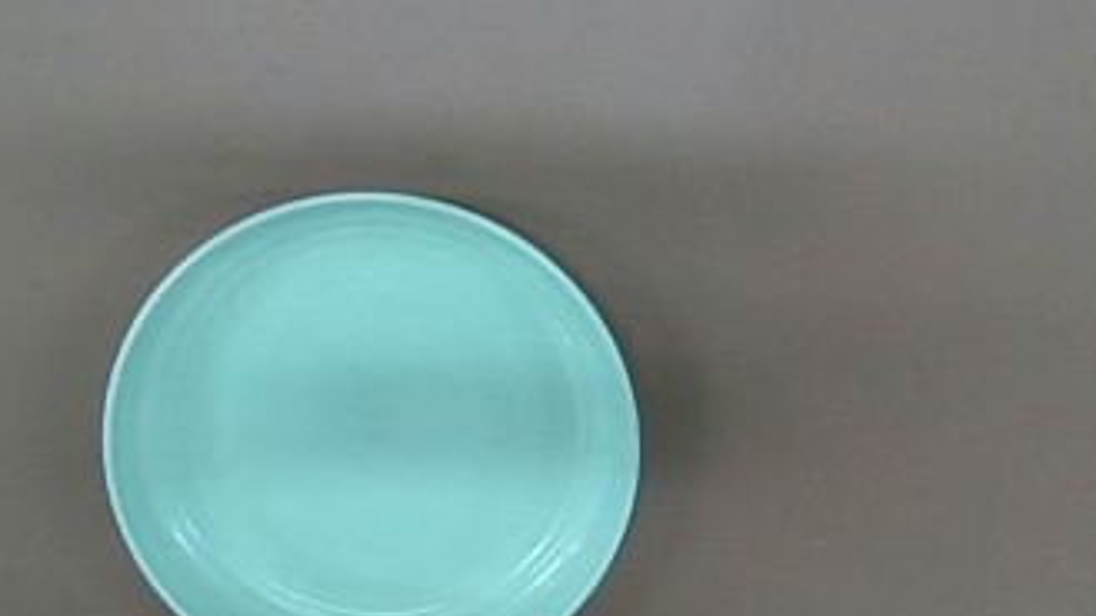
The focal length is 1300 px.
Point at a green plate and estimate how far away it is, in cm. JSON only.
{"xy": [374, 411], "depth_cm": 49.7}
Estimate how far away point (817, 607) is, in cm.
52.3
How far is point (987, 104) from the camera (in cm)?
48.3
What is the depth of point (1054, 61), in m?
0.480
